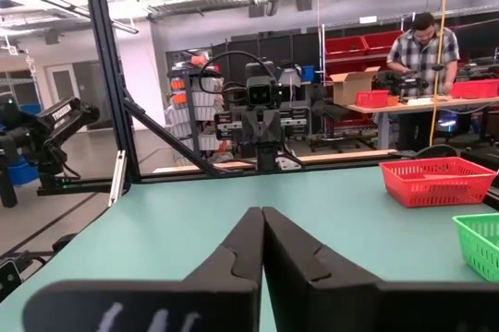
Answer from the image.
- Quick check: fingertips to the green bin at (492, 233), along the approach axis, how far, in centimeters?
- 21.2cm
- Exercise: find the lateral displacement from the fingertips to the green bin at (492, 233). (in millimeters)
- right 302mm
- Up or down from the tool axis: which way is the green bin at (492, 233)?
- down
